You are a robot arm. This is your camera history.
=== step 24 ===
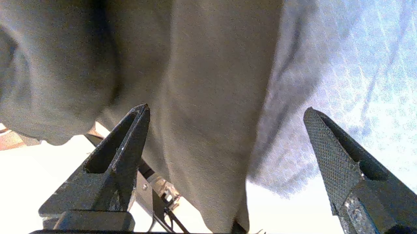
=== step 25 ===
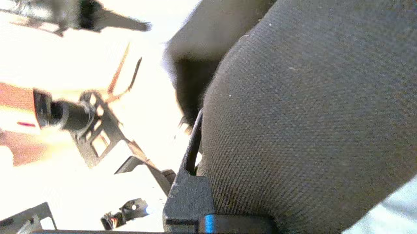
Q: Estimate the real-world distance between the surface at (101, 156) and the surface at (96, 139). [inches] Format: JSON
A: {"result_in": 2.3}
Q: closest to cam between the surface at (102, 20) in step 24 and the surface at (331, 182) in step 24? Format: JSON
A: {"result": "surface at (331, 182) in step 24"}
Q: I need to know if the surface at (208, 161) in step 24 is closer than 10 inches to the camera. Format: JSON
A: {"result": true}
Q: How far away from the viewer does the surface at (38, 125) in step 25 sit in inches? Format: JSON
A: {"result_in": 19.5}
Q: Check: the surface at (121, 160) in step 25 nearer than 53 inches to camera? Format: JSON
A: {"result": true}
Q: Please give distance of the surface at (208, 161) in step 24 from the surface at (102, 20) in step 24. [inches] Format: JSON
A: {"result_in": 5.2}
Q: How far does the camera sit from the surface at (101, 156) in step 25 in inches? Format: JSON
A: {"result_in": 23.0}
